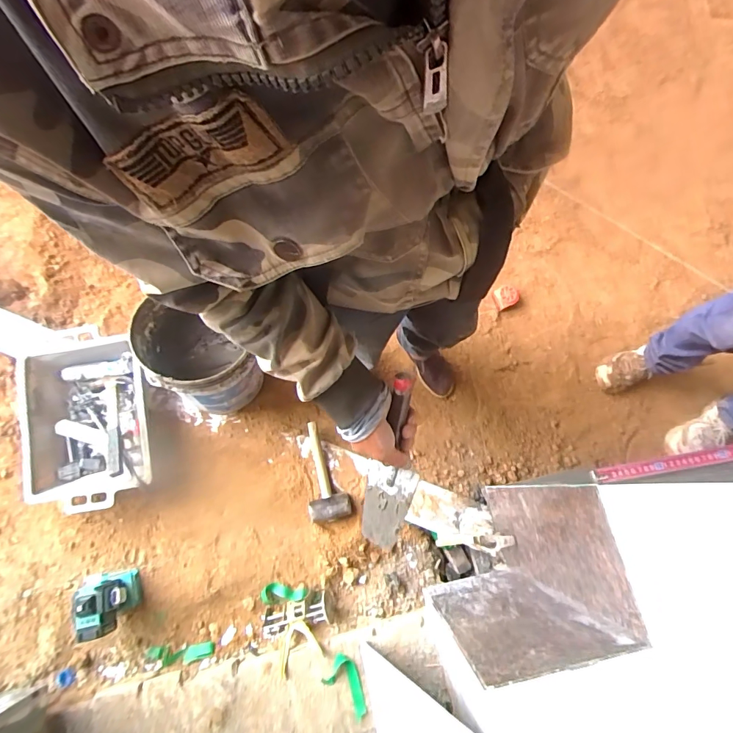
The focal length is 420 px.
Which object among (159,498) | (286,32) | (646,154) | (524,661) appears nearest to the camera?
(286,32)

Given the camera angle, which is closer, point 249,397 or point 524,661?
point 524,661

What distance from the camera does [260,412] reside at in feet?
4.42

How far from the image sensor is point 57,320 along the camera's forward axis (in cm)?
152.9

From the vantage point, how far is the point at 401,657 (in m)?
1.12

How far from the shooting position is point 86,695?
1166mm

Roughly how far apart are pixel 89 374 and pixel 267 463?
0.68m

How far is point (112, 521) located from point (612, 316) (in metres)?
1.78

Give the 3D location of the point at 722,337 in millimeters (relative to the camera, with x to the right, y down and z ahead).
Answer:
(833, -68, 986)

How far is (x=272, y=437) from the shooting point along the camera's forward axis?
1.32m

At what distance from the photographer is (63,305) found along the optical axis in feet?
5.18

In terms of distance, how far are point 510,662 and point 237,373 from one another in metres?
0.82

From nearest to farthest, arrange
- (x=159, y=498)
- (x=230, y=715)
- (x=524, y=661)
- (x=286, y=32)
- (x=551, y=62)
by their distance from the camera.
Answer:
(x=286, y=32) < (x=551, y=62) < (x=524, y=661) < (x=230, y=715) < (x=159, y=498)

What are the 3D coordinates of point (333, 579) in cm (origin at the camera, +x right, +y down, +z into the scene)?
(-9.5, 61.9, 122.7)

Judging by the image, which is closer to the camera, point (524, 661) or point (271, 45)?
point (271, 45)

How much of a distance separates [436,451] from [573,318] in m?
0.67

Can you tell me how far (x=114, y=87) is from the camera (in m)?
0.15

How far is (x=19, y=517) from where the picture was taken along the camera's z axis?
4.393ft

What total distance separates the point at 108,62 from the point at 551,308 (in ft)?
5.00

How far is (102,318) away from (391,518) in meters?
1.35

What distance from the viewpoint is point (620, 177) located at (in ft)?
5.37

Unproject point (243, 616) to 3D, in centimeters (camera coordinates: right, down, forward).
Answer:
(-35.8, 72.7, 122.6)
